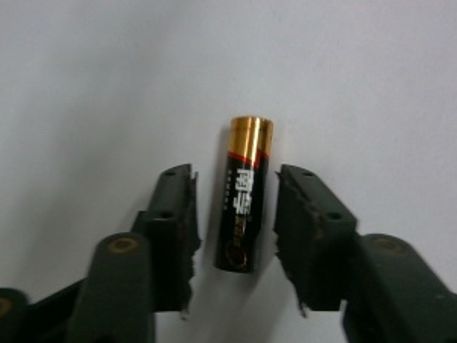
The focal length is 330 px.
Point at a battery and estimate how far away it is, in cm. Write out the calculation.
Location: (251, 129)
Edge pixels: (235, 270), (252, 118)
Apparent size = sqrt((252 - 235)^2 + (270 - 118)^2) = 153 px
Real size ≈ 4.8 cm
Depth = focal length * real size / apparent size = 330 * 4.8 / 153 = 10.4 cm
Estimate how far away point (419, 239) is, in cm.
11.4
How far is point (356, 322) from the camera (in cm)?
6.7
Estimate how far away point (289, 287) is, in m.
0.114
